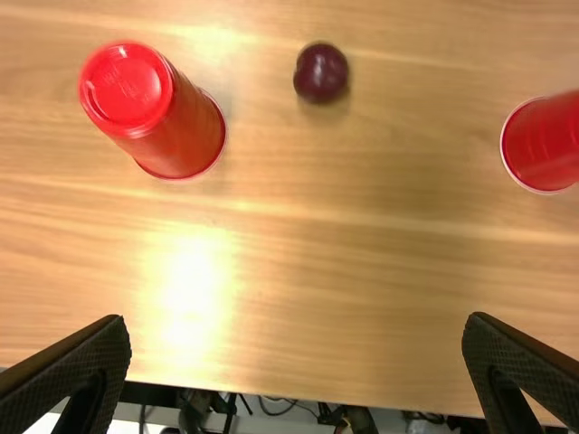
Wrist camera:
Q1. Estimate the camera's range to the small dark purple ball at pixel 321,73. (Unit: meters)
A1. About 0.303 m.

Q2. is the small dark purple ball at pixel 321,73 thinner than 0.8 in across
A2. no

